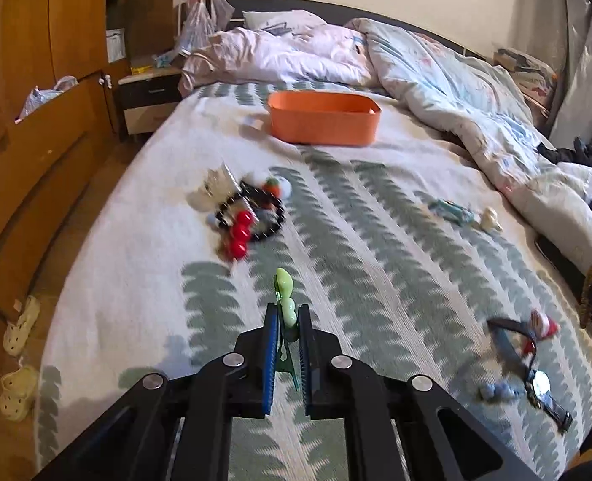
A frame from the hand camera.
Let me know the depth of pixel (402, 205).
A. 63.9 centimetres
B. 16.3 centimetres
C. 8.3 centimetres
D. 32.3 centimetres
D. 32.3 centimetres
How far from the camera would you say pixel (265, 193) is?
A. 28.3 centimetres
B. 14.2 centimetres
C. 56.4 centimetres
A. 28.3 centimetres
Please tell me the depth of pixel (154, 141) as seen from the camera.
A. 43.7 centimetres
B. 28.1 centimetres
A. 43.7 centimetres
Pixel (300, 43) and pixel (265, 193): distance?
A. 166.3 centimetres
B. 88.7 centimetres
B. 88.7 centimetres
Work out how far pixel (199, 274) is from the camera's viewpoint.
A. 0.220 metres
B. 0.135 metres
A. 0.220 metres
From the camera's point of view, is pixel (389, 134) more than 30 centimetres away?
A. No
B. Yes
B. Yes
